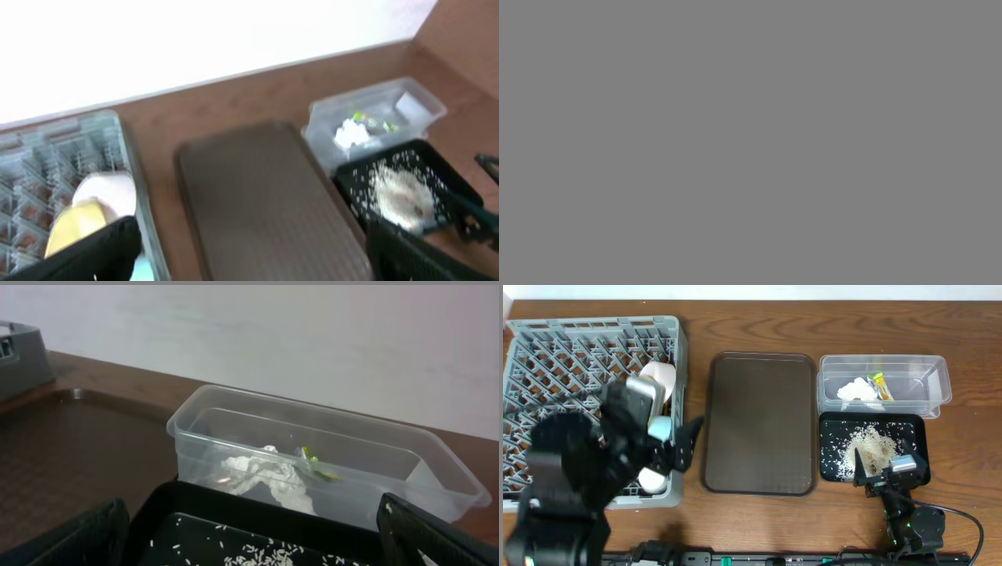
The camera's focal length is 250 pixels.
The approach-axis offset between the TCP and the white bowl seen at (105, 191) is 9.2in.
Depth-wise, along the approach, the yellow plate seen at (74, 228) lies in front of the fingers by 6.3in.
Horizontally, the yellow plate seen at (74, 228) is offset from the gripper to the left.
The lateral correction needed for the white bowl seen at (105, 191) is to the left.
